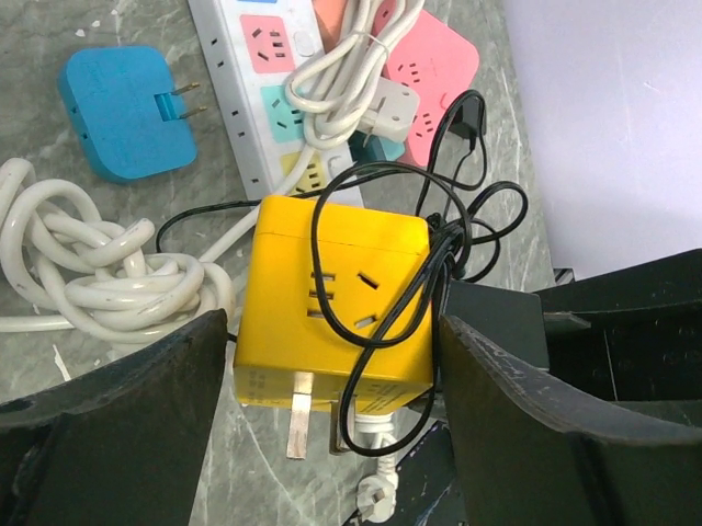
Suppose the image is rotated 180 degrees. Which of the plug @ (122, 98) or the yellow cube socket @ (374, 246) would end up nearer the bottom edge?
the plug
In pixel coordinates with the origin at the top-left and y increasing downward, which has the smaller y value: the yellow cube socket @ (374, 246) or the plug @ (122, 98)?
the plug
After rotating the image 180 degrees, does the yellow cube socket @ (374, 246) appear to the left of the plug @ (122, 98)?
yes
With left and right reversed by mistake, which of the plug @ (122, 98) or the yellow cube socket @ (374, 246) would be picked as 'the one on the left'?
the yellow cube socket
